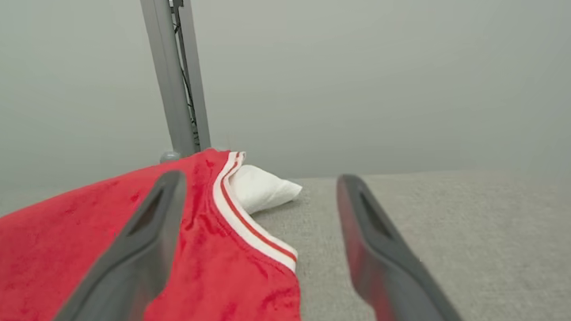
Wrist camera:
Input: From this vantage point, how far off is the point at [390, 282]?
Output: 3.0 inches
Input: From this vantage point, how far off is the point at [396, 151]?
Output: 24.5 inches
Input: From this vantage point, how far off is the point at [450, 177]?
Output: 14.0 inches
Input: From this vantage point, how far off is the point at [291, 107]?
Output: 23.0 inches
